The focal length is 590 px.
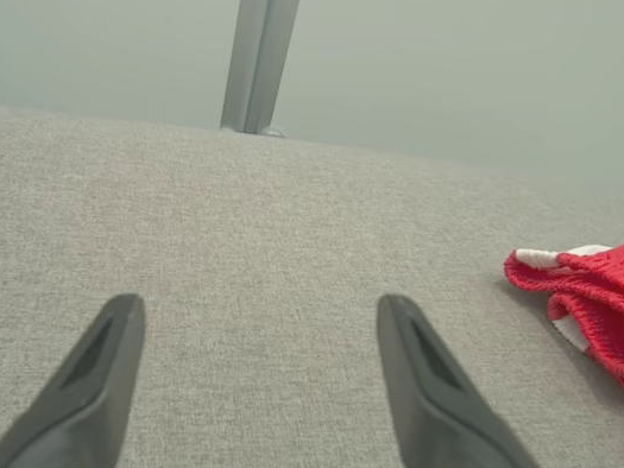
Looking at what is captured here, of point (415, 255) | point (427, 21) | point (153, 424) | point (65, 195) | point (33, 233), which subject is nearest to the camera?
point (153, 424)

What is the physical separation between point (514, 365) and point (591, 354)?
0.046m

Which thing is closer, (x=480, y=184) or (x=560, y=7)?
(x=480, y=184)

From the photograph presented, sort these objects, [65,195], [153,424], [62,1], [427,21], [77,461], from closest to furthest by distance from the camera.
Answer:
[77,461], [153,424], [65,195], [62,1], [427,21]

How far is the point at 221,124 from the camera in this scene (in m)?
0.764

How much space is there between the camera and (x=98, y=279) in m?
0.246

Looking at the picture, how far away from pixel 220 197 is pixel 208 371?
0.451ft

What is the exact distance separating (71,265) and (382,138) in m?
0.651

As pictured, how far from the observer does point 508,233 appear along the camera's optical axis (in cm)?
38.5

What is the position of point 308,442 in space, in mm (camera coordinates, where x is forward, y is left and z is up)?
(206, 1, -76)

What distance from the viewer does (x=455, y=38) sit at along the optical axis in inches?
31.23

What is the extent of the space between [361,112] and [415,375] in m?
0.762

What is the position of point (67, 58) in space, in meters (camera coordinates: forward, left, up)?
(0.668, 0.288, 0.208)

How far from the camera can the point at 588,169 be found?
97.1 cm

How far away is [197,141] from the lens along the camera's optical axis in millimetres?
408

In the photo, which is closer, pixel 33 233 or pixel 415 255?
pixel 33 233

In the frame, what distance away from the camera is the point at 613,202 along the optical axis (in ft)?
1.646

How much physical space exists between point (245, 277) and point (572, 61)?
2.435 feet

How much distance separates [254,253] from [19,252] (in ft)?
0.367

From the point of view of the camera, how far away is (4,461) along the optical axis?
6.4 cm

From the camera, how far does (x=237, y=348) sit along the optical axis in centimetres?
23.4

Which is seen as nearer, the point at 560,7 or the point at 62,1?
the point at 62,1

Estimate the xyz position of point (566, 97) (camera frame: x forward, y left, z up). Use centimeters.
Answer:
(88.6, -35.9, 19.2)
